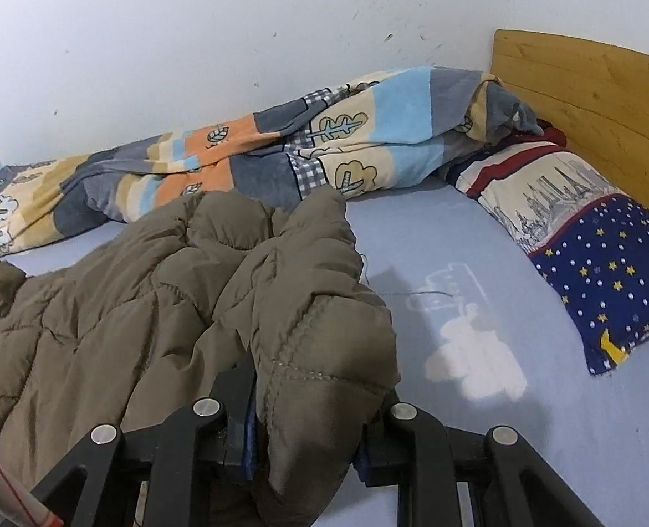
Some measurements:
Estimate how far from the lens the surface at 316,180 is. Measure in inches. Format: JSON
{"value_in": 24}
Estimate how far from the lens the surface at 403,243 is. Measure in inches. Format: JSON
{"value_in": 21}
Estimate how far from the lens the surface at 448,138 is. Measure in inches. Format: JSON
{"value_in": 25}
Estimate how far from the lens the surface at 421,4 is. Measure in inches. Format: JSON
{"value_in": 32}
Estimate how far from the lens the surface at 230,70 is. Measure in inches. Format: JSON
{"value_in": 35}
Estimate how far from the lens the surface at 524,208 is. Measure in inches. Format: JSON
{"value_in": 22}
